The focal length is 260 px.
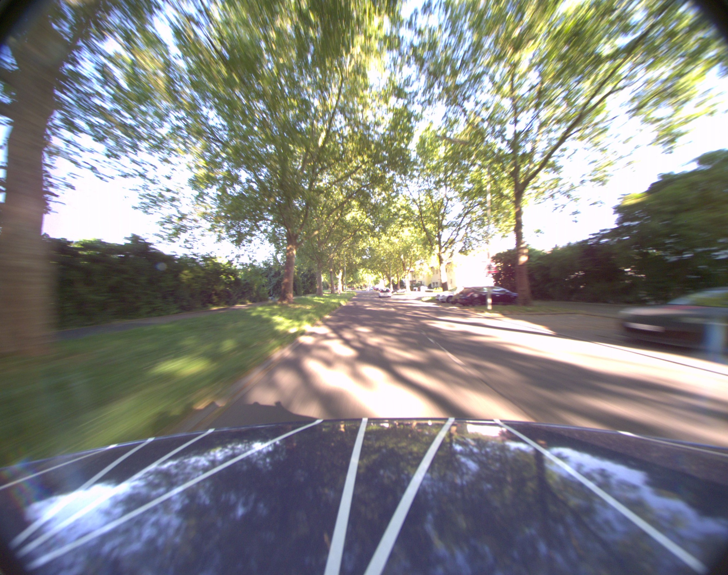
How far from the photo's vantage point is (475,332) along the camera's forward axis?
873cm

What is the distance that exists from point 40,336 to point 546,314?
16.6 meters

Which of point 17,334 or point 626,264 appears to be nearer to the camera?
point 17,334

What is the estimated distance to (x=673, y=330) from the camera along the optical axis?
5293mm

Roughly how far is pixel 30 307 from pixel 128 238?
11564 millimetres

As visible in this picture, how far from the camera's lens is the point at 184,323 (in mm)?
10614

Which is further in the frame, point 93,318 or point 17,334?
point 93,318

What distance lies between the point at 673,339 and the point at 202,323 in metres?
14.1

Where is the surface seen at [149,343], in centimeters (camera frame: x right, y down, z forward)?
(-568, 140, 672)

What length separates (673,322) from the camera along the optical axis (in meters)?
5.42

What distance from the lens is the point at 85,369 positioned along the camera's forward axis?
474cm

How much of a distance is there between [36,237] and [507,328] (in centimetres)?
1234

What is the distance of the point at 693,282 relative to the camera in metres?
12.1

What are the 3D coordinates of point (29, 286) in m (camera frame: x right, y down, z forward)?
(-6.05, -0.07, 4.61)

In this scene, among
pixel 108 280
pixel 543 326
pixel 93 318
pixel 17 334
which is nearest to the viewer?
pixel 17 334

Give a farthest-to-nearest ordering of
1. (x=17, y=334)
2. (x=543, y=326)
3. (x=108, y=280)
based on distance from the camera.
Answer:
(x=108, y=280)
(x=543, y=326)
(x=17, y=334)

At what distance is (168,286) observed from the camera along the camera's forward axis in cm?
1497

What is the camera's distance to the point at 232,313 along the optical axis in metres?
14.3

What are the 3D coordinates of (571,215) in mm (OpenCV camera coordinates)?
(12519, -4530, 15536)

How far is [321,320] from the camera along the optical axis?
12.4m

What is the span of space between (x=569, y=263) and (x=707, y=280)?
16.7 ft

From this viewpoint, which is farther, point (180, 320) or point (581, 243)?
point (581, 243)

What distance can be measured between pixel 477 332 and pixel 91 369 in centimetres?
974
